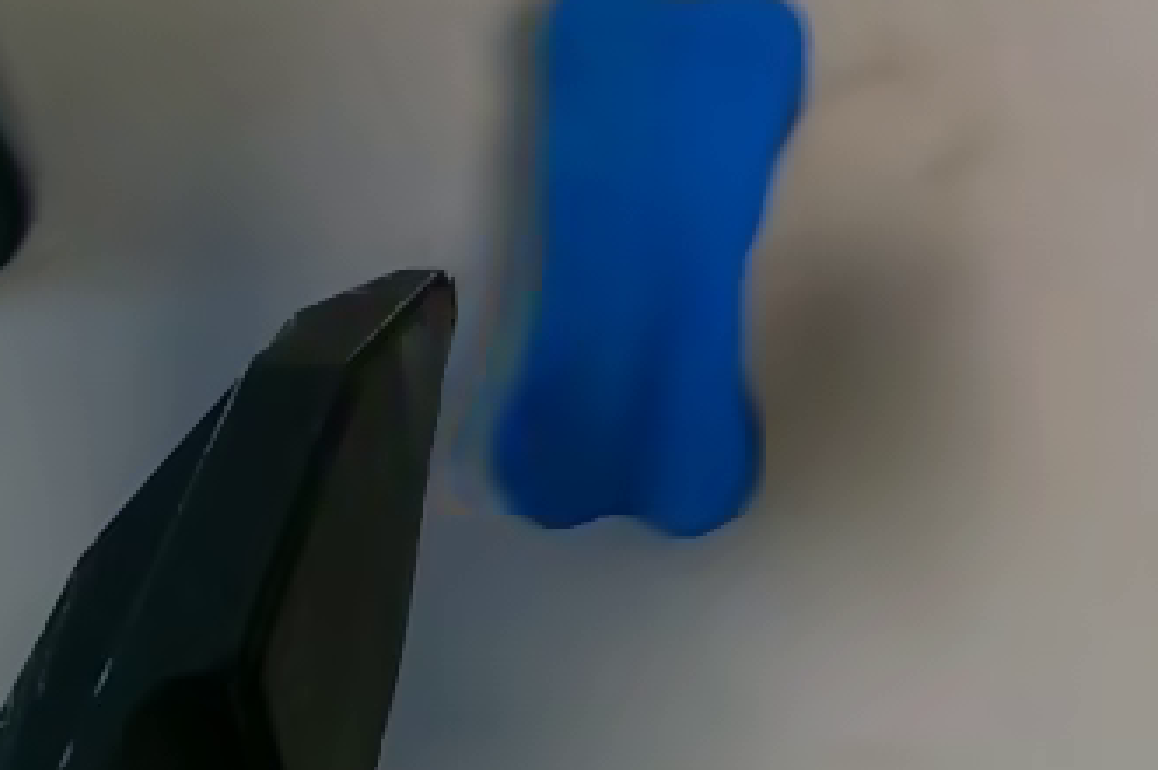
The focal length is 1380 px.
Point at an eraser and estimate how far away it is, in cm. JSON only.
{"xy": [645, 257], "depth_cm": 16.4}
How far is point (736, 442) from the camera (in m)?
0.16
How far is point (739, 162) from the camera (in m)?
0.17
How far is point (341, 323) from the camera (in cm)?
10.4
